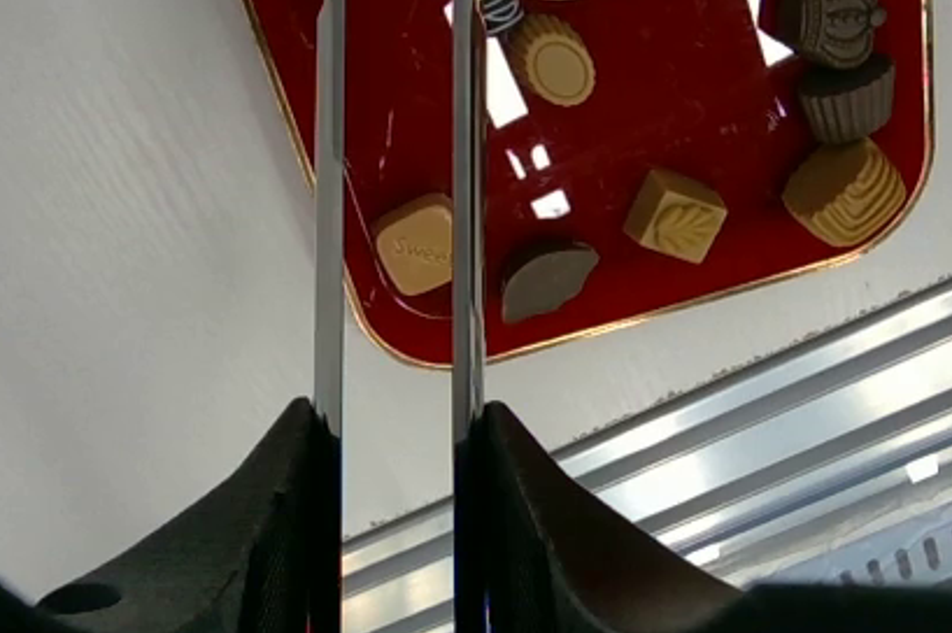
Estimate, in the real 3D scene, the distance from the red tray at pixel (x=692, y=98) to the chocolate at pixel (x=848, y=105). 4.1 centimeters
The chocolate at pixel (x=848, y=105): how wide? 2.3 centimeters
